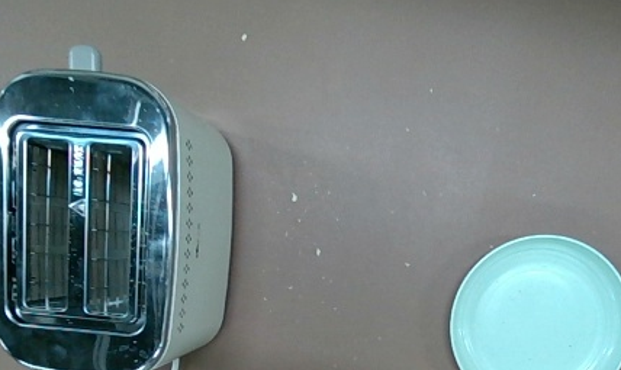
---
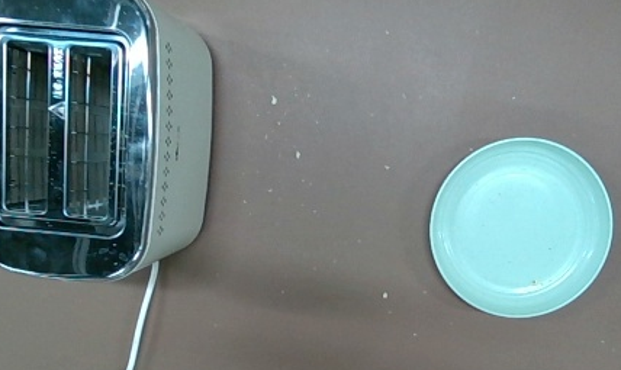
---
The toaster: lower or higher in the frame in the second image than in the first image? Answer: higher
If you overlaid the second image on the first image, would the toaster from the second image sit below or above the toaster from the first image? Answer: above
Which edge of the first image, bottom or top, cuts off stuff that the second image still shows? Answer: bottom
